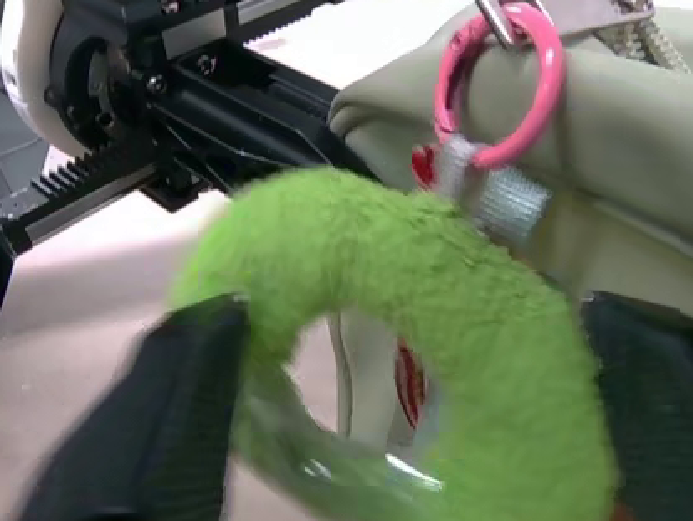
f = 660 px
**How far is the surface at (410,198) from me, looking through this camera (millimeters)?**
99 mm

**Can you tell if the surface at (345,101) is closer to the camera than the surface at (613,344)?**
no

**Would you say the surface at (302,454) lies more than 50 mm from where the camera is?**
yes

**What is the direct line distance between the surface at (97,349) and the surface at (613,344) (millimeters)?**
270 mm

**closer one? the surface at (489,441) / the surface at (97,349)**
the surface at (489,441)

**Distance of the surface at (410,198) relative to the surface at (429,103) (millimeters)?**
22 mm

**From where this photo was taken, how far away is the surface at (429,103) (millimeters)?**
112 mm

